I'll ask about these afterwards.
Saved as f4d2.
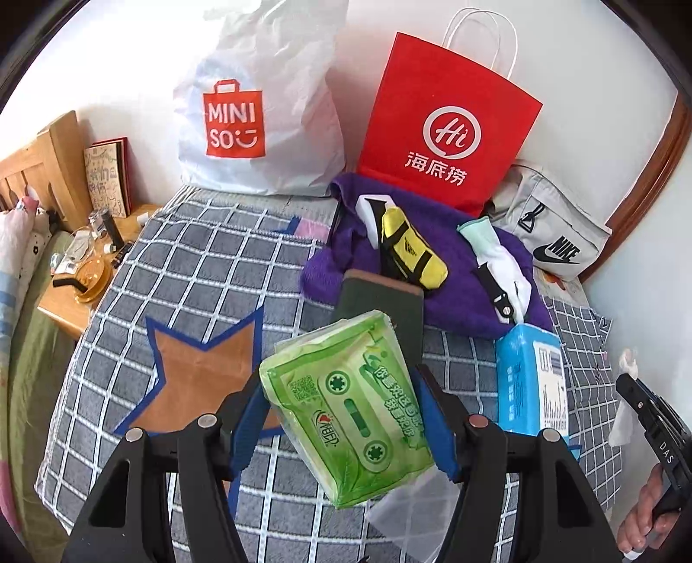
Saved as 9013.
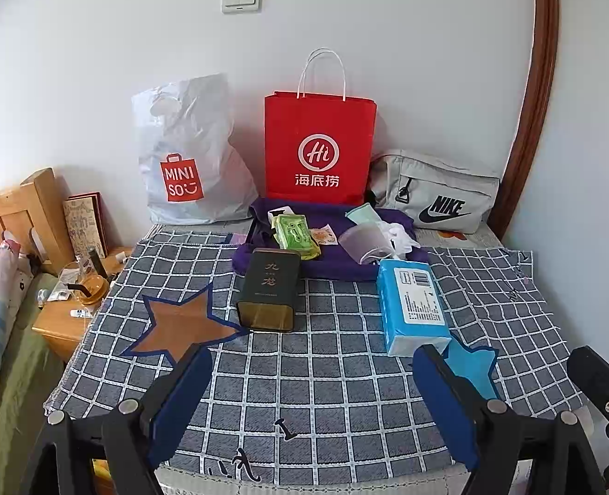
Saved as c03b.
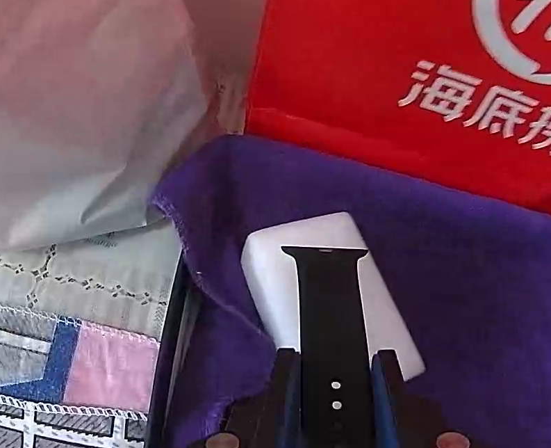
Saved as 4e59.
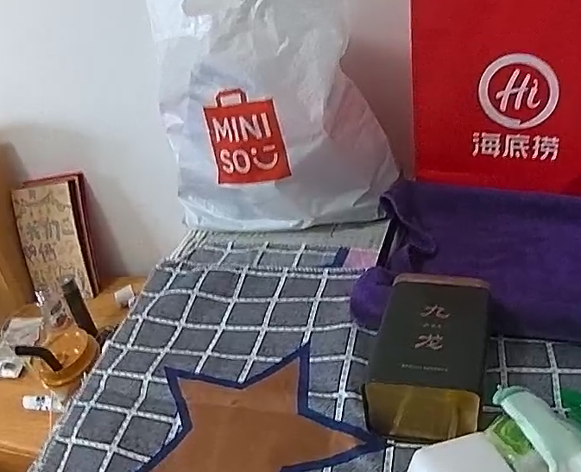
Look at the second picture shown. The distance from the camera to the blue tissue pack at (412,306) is fifteen inches.
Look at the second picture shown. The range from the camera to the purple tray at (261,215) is twenty-four inches.
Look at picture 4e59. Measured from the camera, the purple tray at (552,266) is nineteen inches away.
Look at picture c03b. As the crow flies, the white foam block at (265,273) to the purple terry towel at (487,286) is five inches.
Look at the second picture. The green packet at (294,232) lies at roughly twenty inches from the camera.
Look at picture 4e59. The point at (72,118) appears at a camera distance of thirty-two inches.
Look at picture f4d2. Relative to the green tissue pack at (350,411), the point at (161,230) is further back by seven inches.
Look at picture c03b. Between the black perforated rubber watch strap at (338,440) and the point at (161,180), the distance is five inches.
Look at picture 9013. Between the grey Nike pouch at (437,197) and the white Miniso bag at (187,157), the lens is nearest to the white Miniso bag.
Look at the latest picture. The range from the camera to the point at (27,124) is thirty-three inches.
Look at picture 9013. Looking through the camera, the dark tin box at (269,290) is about fifteen inches away.
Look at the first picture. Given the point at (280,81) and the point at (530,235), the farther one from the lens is the point at (530,235).
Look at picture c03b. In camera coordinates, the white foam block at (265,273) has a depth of seven inches.
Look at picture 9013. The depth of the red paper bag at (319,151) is twenty-three inches.
